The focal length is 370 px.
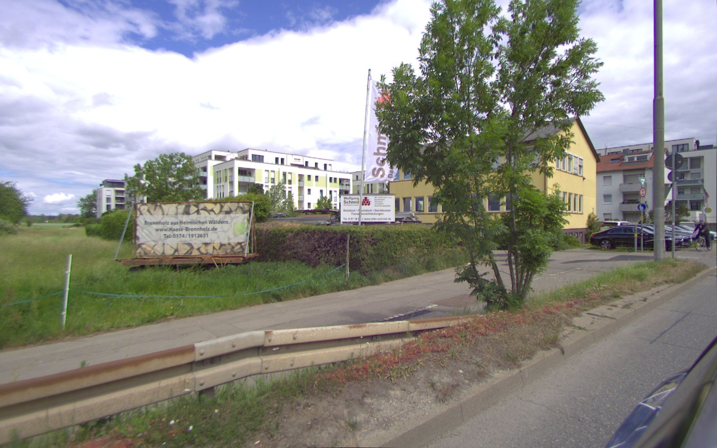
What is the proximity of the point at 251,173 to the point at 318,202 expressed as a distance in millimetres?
14230

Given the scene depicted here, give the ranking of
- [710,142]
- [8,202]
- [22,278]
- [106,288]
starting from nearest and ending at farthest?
[106,288] < [22,278] < [8,202] < [710,142]

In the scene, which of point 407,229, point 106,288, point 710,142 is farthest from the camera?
point 710,142

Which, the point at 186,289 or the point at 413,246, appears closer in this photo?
the point at 186,289

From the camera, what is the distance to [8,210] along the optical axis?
5762 centimetres

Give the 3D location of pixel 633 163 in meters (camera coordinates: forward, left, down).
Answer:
(53.23, -40.23, -7.80)

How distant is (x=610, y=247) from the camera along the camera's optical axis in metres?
22.9

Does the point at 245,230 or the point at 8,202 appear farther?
the point at 8,202

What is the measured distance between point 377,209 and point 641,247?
16201 millimetres

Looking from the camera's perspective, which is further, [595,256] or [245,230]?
[595,256]

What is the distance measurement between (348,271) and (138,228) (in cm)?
887

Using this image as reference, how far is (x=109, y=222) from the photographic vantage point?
4197cm

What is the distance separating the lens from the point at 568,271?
14.1 metres

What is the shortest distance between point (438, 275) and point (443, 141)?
9.70 m

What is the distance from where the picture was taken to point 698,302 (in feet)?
23.7

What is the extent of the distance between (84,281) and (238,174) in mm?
58219

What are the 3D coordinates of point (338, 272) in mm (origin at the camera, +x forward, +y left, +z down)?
(12673, 502, 1728)

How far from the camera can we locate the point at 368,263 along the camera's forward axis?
1322cm

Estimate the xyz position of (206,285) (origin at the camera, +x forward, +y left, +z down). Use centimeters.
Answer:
(1116, 443, 191)

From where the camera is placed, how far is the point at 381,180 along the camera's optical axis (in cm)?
1528

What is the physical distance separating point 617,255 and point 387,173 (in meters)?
13.3

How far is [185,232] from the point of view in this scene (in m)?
14.9

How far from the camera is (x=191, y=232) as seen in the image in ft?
48.8
